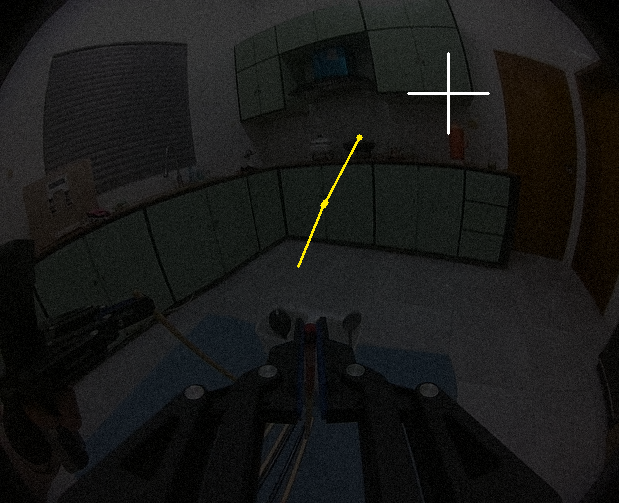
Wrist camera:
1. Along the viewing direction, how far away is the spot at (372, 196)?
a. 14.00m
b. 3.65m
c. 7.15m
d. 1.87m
d. 1.87m
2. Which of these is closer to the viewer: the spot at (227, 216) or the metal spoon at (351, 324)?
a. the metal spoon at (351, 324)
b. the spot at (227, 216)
a. the metal spoon at (351, 324)
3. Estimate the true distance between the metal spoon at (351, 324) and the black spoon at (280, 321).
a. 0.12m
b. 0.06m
a. 0.12m
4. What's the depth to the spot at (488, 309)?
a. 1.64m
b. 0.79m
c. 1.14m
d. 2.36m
c. 1.14m
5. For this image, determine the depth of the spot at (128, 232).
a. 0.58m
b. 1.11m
b. 1.11m
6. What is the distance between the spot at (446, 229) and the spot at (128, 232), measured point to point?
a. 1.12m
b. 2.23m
b. 2.23m
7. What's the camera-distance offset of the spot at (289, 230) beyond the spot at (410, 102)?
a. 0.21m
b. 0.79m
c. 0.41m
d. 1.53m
b. 0.79m
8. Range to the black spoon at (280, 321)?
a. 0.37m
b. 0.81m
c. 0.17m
a. 0.37m
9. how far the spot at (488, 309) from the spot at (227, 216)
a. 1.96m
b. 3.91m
a. 1.96m
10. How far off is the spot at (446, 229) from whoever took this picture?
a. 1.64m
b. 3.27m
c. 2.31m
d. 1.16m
a. 1.64m
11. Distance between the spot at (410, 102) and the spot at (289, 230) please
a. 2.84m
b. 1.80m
b. 1.80m
